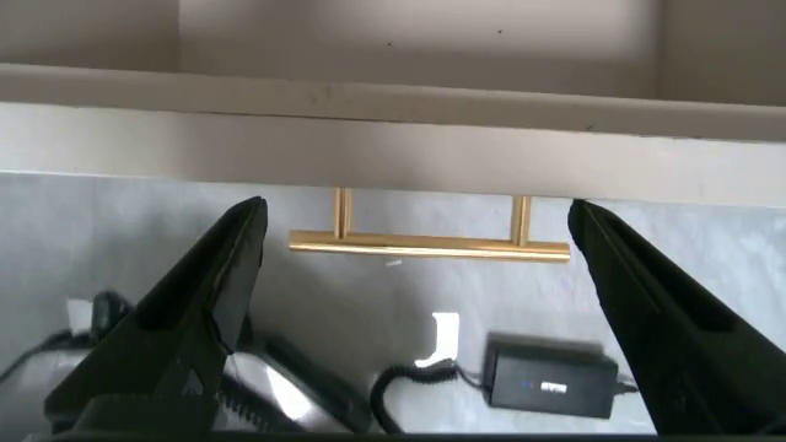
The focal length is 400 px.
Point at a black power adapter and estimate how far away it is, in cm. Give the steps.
Position in the image: (548, 376)
Edges: (483, 368), (621, 383)
Size in the image = sqrt((621 - 483)**2 + (383 - 368)**2) = 139 px
Real size ~ 24.4 cm
Distance from the camera = focal length * real size / size in the image = 400 * 24.4 / 139 = 70.2 cm
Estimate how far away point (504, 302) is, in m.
0.67
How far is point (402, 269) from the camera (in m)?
0.65
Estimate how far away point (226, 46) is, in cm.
25.6
